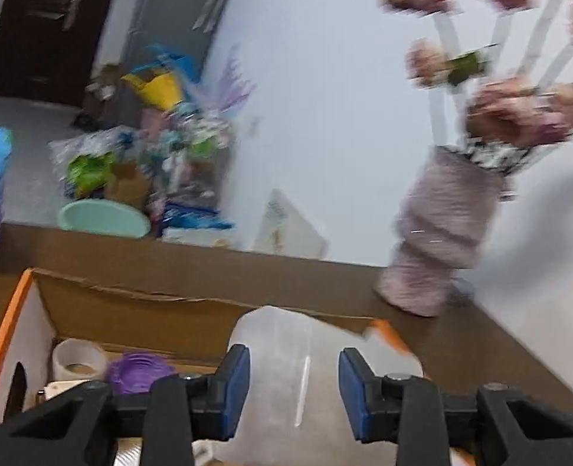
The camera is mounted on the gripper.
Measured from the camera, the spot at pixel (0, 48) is 346.9 cm away.
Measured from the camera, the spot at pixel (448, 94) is 92.5 cm away.
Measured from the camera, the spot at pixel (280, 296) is 55.4 cm away.
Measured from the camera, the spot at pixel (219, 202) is 210.0 cm away.
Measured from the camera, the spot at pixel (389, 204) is 107.1 cm away.
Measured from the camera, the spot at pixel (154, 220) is 202.8 cm away.
